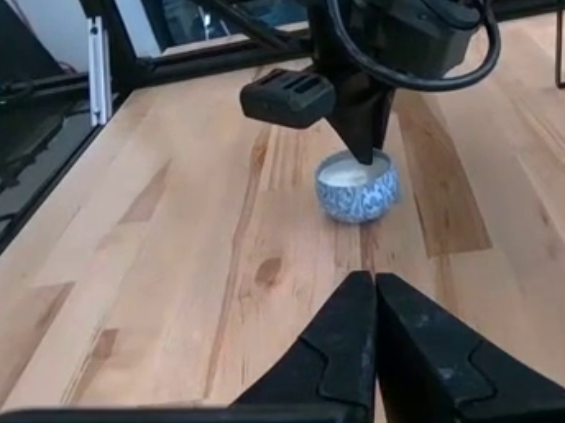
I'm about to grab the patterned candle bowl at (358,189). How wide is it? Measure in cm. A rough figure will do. Around 6 cm across.
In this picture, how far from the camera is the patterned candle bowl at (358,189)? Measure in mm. Roughly 383 mm.
